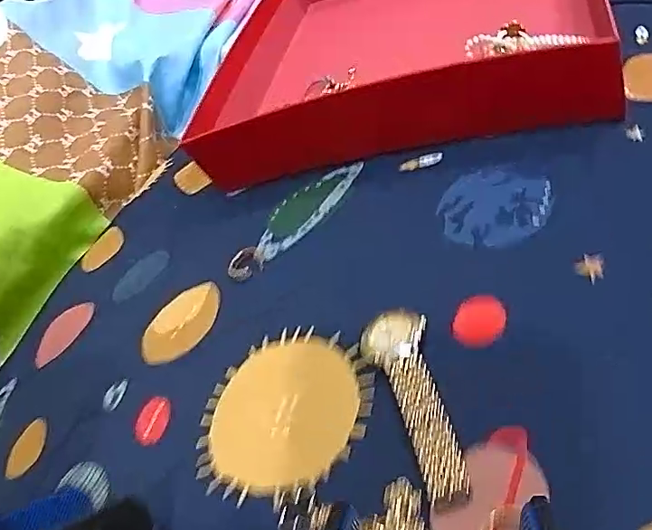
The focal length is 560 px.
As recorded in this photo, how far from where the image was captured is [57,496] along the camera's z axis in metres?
0.18

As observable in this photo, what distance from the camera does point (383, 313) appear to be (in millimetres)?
210

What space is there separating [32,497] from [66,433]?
0.120ft

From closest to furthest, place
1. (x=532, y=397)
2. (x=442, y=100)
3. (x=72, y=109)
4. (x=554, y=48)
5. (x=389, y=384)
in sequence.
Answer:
(x=532, y=397), (x=389, y=384), (x=554, y=48), (x=442, y=100), (x=72, y=109)

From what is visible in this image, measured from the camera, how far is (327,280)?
0.24 meters

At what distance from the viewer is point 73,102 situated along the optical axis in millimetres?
478

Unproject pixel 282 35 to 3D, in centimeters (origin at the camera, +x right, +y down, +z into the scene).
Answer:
(-4.2, -18.9, 43.5)

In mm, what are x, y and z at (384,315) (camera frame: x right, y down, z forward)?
(22, 19, 208)

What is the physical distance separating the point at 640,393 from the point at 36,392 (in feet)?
0.99

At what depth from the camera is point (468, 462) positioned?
0.495 ft

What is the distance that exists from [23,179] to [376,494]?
1.265ft

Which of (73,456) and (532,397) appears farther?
(73,456)

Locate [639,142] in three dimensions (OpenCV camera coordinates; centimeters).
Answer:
(13.7, -6.2, 22.2)

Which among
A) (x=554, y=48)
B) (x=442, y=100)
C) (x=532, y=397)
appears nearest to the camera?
(x=532, y=397)

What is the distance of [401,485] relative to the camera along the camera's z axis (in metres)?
0.15

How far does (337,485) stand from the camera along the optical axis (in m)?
0.17

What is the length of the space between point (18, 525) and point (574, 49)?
11.38 inches

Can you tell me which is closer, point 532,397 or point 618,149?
point 532,397

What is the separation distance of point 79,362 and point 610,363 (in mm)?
263

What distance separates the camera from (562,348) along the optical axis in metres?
0.17

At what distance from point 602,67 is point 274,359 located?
7.46 inches

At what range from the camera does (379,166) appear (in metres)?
0.29

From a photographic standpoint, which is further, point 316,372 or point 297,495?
point 316,372
